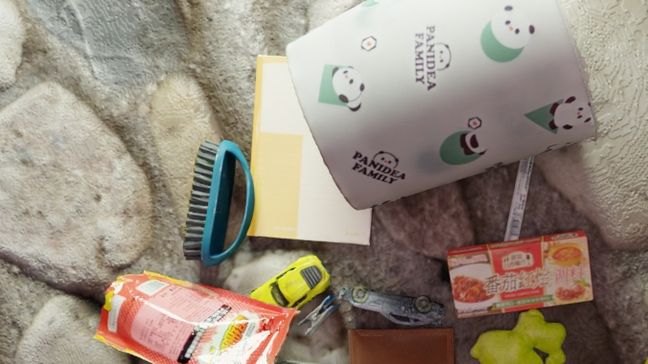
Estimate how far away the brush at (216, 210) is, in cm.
99.3
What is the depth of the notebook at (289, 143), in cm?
100.0
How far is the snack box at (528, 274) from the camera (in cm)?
97.0
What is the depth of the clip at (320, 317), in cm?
100.7
